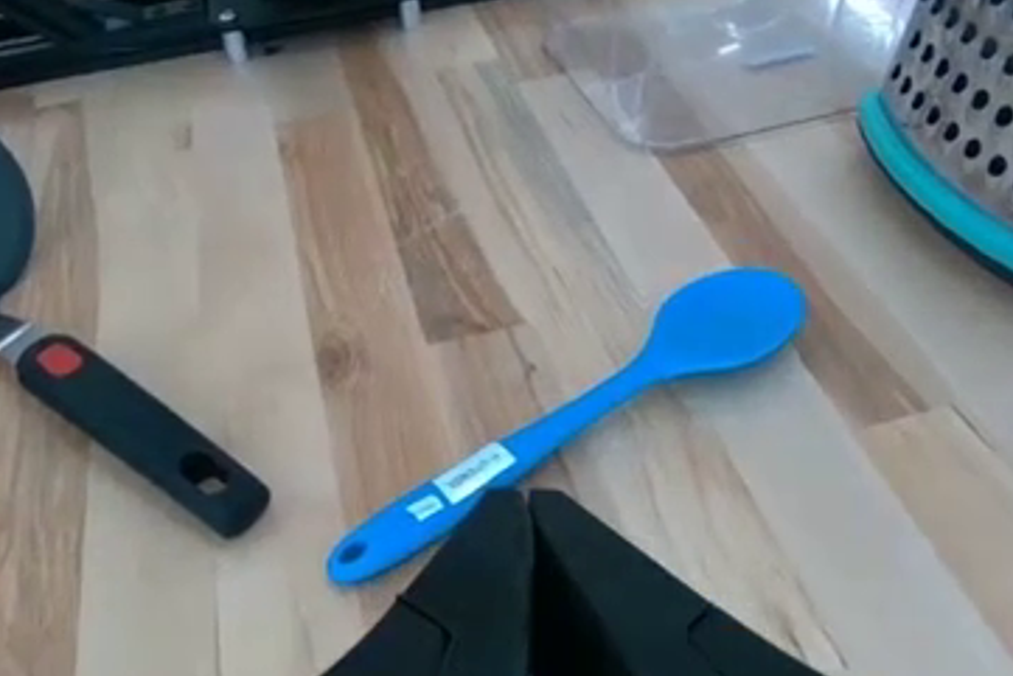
Starting from the middle of the photo, should the arm slide right or left to avoid the handle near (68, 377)? Right.
For the longest reach from an image edge to the handle, should the arm enter from the right or left edge? Right.
